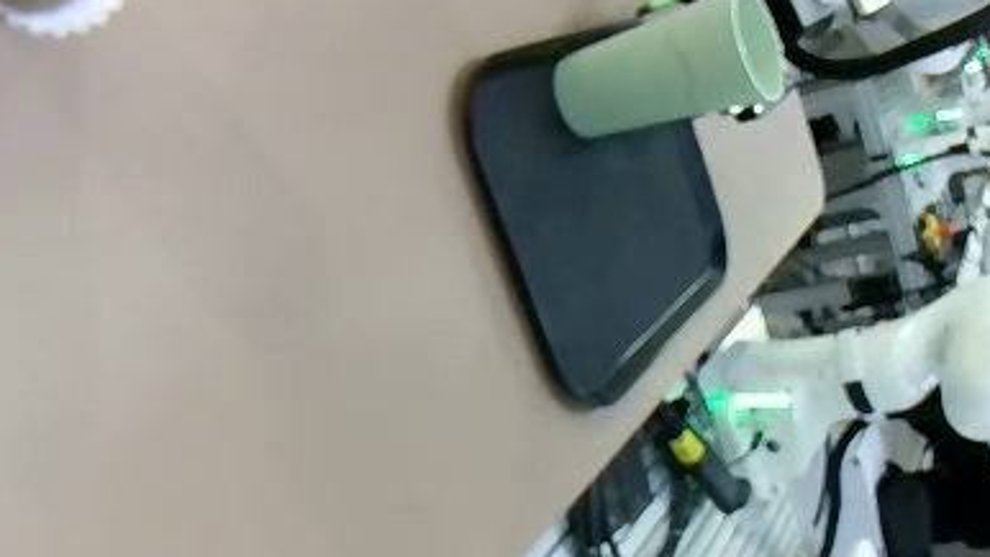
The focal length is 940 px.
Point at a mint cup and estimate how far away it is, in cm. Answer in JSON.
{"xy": [698, 60], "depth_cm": 62.8}
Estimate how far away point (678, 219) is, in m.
0.85
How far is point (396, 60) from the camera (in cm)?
54.8
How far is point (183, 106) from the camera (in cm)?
40.7
